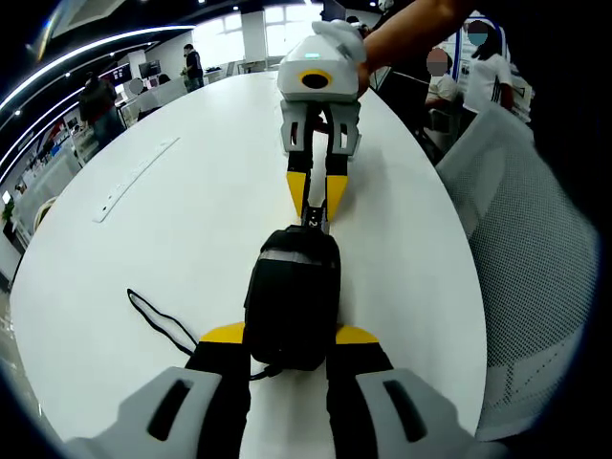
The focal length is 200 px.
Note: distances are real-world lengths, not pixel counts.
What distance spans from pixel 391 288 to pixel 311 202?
0.133 meters

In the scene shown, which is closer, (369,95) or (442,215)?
(442,215)

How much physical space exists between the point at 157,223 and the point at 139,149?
1.288ft

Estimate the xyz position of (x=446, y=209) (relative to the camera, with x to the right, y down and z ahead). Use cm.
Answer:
(21.2, -3.2, 23.1)

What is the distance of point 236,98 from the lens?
0.631m

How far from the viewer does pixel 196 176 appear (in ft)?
0.930

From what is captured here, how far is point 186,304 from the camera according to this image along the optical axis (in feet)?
0.516

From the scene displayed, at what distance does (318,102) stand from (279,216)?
0.443 feet

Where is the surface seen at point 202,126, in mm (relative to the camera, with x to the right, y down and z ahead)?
(-253, -280, 441)

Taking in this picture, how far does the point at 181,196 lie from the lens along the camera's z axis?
0.253 m

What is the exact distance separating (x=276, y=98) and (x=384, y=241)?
622mm

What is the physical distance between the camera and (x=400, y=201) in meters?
0.240

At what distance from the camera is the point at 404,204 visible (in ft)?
0.776

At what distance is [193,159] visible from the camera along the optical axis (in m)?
0.322

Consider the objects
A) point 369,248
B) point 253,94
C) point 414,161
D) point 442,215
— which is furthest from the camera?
point 253,94

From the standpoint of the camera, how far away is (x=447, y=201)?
0.796 feet

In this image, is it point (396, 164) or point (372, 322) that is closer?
point (372, 322)
